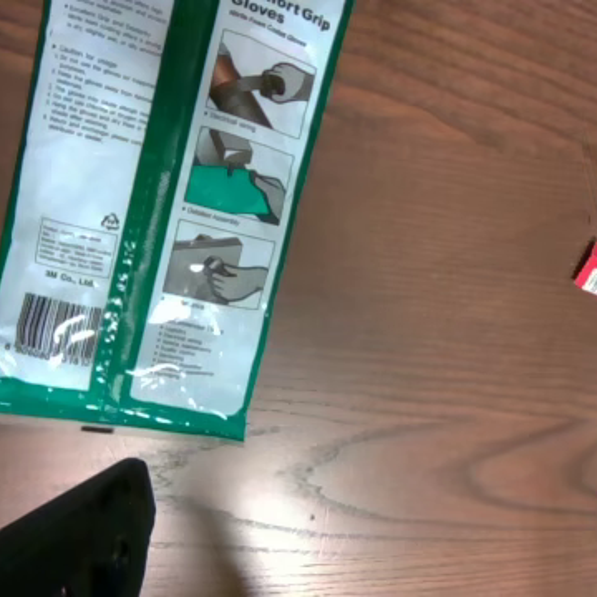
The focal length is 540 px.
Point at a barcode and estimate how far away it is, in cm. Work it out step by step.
Position in the image: (58, 324)
Opposite edges: (51, 359), (64, 302)
Size in the image = √((64 − 51)² + (359 − 302)²) = 58 px
Real size ≈ 3.0 cm
Depth = focal length × real size / size in the image = 540 × 3.0 / 58 = 27.9 cm
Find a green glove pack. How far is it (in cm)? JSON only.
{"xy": [179, 83], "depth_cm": 25.9}
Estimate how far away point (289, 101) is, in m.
0.279
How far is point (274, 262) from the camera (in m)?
0.293
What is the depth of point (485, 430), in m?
0.372
